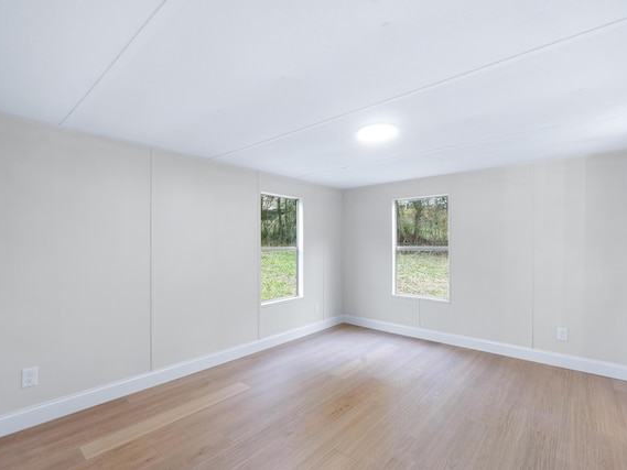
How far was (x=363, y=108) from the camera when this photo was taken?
2107mm

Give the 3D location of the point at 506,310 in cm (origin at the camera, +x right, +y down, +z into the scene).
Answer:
(221, 88, 375)

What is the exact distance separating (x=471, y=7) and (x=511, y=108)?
1147 millimetres

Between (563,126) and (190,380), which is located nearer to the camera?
(563,126)

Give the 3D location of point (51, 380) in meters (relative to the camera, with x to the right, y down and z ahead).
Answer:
(-1.95, 1.08, 2.33)

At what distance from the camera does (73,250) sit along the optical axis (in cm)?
246

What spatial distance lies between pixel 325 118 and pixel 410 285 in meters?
3.07

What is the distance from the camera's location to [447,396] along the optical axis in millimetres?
2778

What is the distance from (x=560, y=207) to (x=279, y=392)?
3409 mm

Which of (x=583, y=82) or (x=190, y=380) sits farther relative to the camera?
(x=190, y=380)

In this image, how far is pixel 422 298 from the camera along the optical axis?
14.4 feet

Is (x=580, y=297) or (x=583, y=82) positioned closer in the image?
(x=583, y=82)

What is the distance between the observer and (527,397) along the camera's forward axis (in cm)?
276

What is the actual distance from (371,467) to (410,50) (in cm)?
227

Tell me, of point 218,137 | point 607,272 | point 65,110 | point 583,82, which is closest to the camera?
point 583,82

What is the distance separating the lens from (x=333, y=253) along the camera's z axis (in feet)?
16.6

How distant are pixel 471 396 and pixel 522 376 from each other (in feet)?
2.61

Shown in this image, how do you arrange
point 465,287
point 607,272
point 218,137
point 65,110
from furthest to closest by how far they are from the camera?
point 465,287 > point 607,272 > point 218,137 > point 65,110

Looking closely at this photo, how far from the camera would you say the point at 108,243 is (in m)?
2.66

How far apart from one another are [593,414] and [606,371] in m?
0.95

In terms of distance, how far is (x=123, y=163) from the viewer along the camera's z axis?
2.76 meters

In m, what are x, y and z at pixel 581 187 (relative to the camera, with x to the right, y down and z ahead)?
(2.72, -0.48, 3.34)

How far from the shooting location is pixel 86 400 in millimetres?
2485
